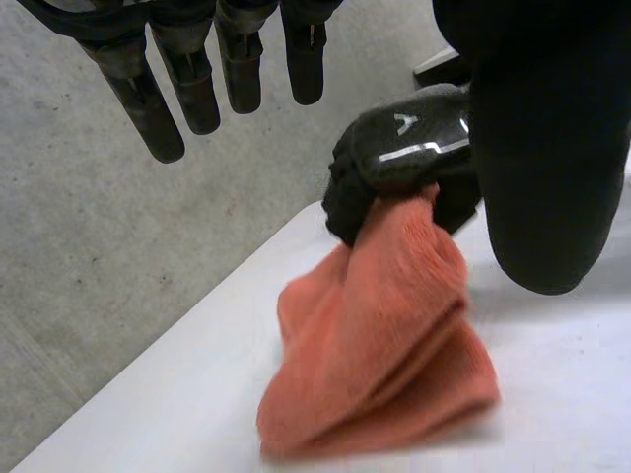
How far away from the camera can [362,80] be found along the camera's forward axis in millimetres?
1310

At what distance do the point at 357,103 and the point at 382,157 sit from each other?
42.85 inches

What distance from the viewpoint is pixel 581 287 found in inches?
12.70

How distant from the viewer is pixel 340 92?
1.201 metres

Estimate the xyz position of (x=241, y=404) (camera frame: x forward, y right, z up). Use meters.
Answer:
(0.387, -0.076, -0.166)

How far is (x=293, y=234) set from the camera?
0.832 meters

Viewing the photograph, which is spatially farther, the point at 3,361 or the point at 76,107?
the point at 76,107

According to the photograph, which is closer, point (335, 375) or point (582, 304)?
point (335, 375)

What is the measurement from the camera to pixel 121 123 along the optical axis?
662 millimetres

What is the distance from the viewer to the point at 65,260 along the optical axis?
570mm

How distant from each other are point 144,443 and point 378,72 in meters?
1.358

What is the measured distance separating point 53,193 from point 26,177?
0.039m

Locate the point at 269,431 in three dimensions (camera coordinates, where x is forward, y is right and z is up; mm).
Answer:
(290, -35, -144)

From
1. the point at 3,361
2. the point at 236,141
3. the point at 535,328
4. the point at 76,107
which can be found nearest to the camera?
the point at 535,328

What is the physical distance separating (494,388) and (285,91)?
910 millimetres

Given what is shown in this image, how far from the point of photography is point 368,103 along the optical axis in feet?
4.326

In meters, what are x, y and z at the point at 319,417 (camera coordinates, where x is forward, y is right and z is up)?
(0.264, 0.002, -0.122)

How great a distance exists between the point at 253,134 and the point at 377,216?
0.703m

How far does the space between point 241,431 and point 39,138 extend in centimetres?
51.6

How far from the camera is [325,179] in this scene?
1.085 meters

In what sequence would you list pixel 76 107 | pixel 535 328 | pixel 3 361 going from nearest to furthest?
pixel 535 328, pixel 3 361, pixel 76 107

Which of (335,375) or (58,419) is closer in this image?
(335,375)

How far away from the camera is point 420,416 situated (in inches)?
10.29
